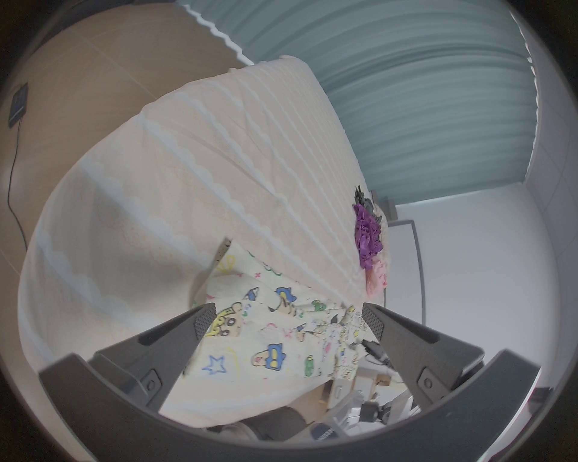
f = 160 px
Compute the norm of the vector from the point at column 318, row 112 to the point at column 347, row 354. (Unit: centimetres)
93.4 centimetres
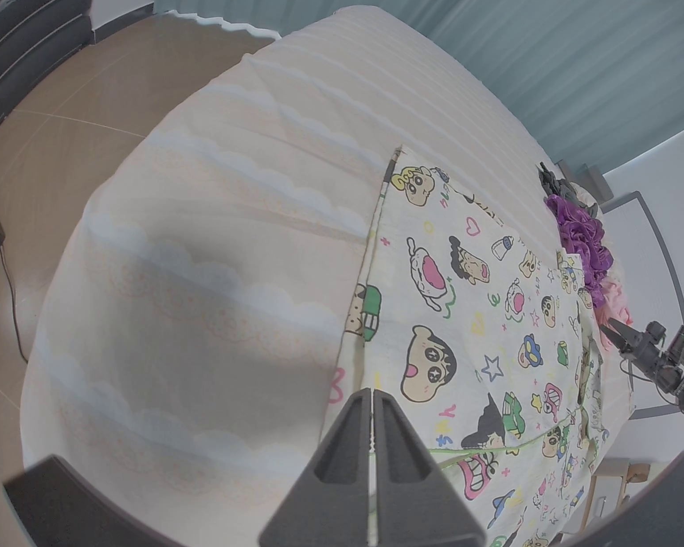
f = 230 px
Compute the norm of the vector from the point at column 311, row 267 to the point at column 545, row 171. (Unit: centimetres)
82.1 centimetres
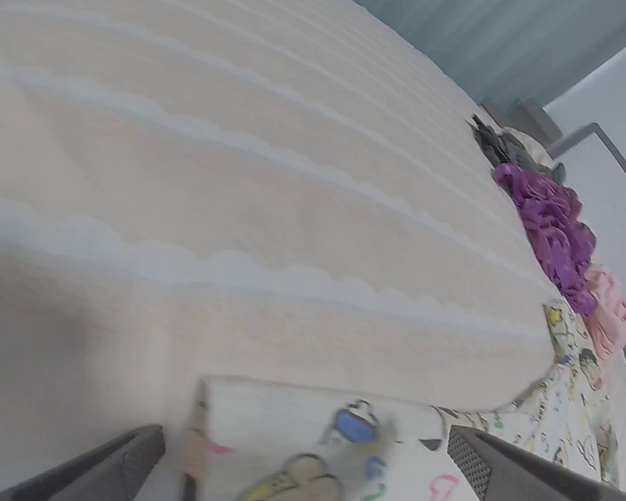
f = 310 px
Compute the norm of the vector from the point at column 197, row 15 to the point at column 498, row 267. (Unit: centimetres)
36.2 centimetres
